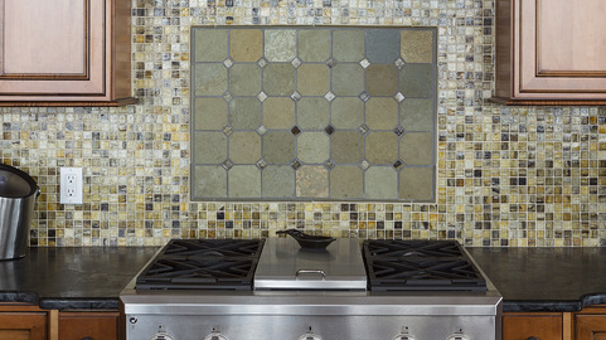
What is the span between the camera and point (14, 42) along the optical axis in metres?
2.32

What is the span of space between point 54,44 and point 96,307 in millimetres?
820

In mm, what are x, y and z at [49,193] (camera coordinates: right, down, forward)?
(-872, 79, 2683)

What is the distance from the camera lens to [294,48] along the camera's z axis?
8.70 ft

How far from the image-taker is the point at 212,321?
78.9 inches

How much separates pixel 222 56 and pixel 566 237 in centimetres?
134

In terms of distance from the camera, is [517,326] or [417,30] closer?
[517,326]

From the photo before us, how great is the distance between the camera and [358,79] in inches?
105

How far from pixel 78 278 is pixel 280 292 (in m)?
0.60

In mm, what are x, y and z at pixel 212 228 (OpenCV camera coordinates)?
(-314, 202, 2698)

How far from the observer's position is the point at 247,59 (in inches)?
105

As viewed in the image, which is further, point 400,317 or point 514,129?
point 514,129

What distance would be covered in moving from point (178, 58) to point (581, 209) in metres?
1.48

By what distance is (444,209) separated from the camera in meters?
2.68

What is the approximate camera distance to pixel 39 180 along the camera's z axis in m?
2.68

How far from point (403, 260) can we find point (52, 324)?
100 cm

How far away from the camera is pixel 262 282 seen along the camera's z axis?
81.6 inches

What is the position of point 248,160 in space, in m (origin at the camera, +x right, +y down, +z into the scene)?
(-0.19, -0.03, 2.69)

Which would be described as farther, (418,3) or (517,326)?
(418,3)

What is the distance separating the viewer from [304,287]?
2.07 m

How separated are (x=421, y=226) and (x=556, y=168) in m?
0.50
